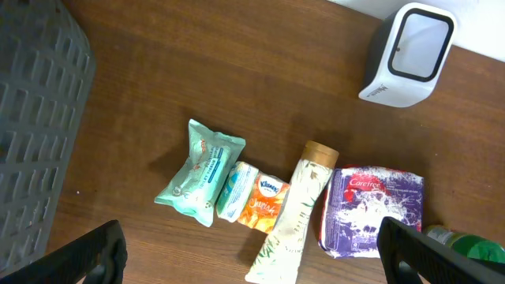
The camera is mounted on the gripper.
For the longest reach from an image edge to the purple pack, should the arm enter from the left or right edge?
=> left
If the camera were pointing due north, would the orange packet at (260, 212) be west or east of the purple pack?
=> west
